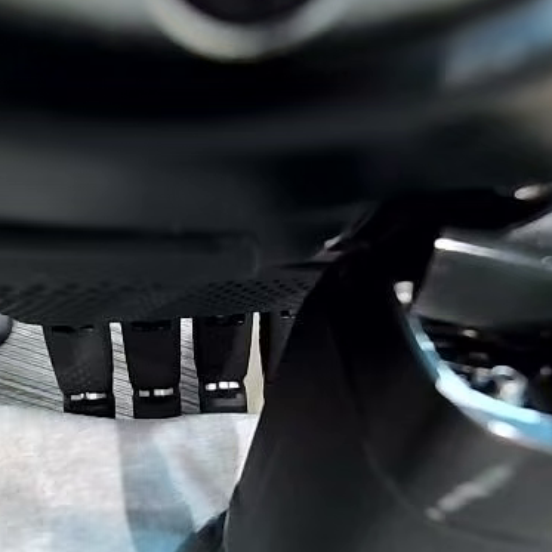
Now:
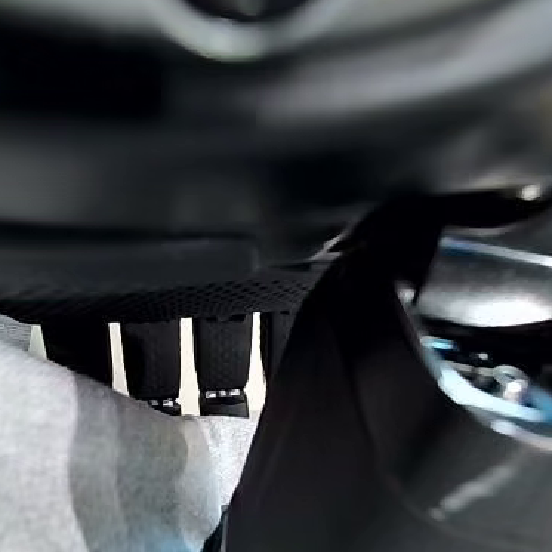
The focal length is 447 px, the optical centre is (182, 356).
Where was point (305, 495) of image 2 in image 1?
on the gripper
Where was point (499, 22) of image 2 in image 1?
moved
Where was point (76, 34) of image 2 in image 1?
on the gripper
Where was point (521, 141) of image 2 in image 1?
on the gripper
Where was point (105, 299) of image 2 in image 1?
on the gripper
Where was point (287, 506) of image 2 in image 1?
on the gripper
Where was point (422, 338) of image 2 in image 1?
on the gripper
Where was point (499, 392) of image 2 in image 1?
on the gripper
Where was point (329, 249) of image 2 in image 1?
on the gripper
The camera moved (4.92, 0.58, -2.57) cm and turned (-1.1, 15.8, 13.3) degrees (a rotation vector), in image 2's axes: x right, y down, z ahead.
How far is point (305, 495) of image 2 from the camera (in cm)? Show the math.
Same point in image 1: it moves with the camera, so can't triangulate
Depth by eye ~ 6.0 cm
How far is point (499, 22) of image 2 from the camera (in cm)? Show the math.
Same point in image 1: it moved, so can't triangulate
Depth by eye ~ 3.9 cm
